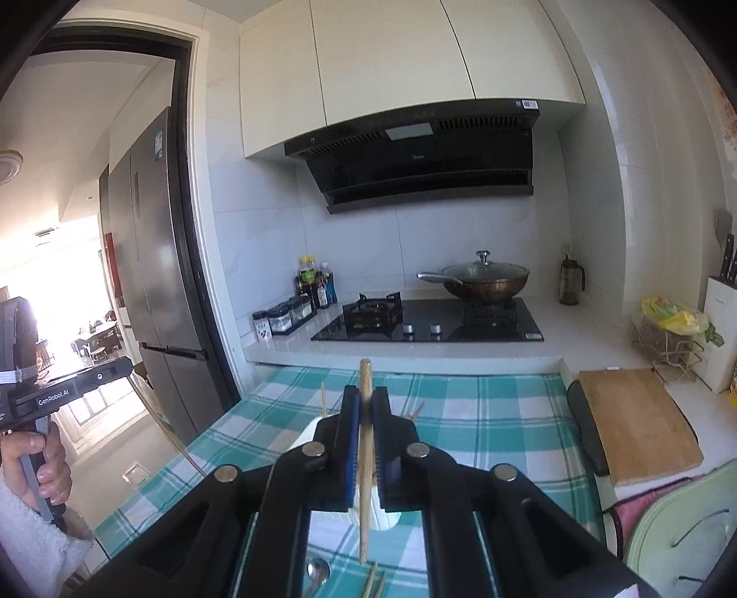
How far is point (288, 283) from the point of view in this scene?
4.124 feet

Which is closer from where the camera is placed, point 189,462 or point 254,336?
point 189,462

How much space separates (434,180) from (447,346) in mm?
655

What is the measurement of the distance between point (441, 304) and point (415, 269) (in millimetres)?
229

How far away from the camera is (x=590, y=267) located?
0.779m

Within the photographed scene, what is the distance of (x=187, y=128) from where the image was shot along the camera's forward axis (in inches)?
26.47

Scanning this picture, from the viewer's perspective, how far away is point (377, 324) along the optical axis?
101.0cm

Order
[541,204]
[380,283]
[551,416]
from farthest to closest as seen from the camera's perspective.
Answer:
[380,283]
[541,204]
[551,416]

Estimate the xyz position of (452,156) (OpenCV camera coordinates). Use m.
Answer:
(0.327, -0.597, 0.886)

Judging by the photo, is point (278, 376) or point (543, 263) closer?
point (278, 376)

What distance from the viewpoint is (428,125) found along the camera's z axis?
0.770m

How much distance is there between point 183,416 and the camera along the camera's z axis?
134.5 centimetres

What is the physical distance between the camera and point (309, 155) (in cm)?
95.5

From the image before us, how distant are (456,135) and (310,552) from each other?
119.6 centimetres

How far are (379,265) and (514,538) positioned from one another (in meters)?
1.303

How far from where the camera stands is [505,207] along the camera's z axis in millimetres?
1020

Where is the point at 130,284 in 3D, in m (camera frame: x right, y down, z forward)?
(-1.284, -0.186, 1.154)

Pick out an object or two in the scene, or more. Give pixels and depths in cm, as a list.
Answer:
- desk (590, 336): 65.0 cm
